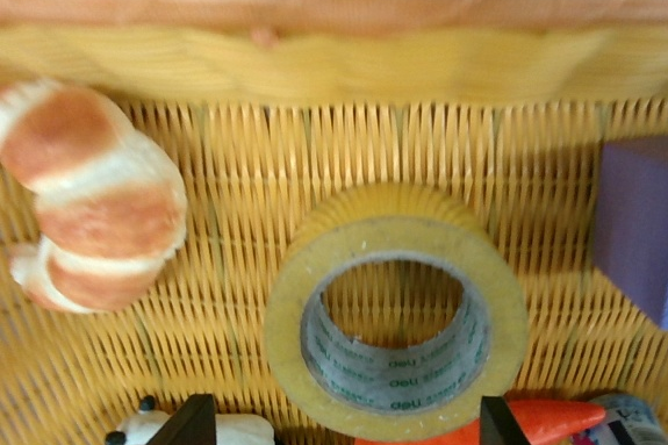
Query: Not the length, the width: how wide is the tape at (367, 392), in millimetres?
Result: ~105 mm
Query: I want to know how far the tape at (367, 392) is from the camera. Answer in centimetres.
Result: ~21.5 cm
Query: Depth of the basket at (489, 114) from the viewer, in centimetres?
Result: ~19.9 cm
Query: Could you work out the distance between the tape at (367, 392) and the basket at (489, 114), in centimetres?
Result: ~14.0 cm
